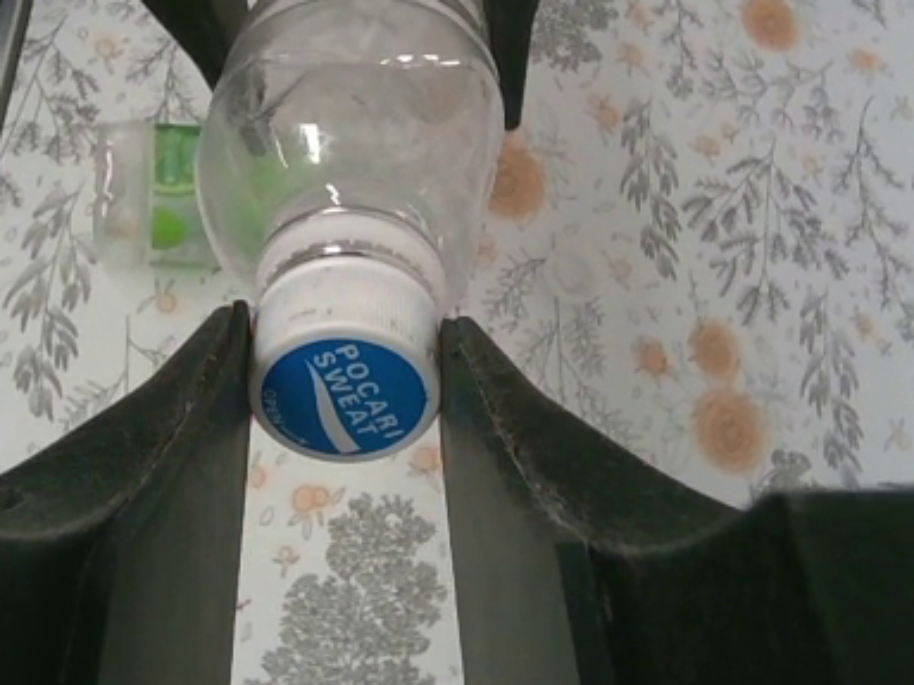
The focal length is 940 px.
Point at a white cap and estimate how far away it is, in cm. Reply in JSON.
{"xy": [346, 322], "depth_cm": 13.2}
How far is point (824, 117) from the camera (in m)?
0.564
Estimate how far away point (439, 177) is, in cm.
16.7
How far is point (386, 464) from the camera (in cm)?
43.2
